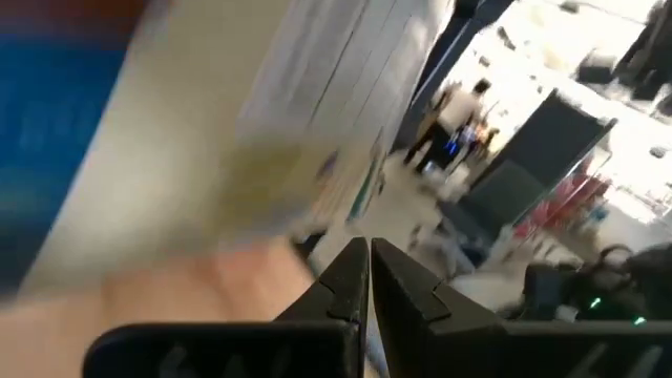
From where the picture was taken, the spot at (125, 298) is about 215 mm away.
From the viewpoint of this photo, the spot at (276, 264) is 332 mm away.
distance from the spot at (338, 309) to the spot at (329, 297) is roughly 5 mm
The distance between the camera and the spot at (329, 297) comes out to 66 mm.
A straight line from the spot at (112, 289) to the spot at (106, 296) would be 7 mm long.
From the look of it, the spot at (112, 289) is 216 mm from the camera.
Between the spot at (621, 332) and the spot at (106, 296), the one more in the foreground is the spot at (621, 332).
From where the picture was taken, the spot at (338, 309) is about 62 mm away.
